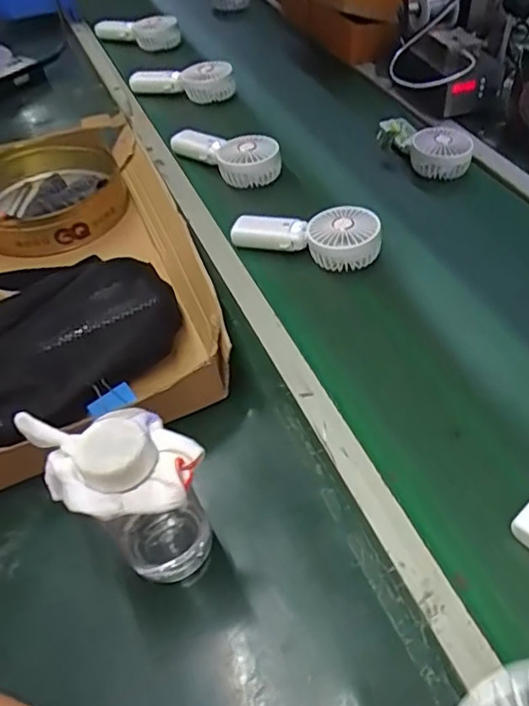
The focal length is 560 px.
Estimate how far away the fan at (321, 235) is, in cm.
69.9
